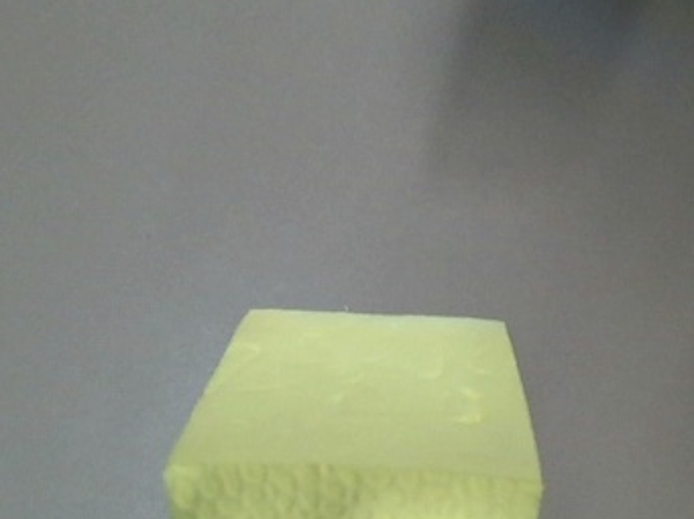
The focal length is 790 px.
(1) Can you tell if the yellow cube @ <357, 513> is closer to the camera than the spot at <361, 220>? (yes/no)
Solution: yes
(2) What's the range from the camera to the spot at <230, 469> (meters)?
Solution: 0.126 meters
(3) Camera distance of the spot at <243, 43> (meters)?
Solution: 0.363 meters
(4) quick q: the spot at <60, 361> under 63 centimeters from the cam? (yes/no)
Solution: yes
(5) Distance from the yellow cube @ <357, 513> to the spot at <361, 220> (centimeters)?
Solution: 25.6 centimeters
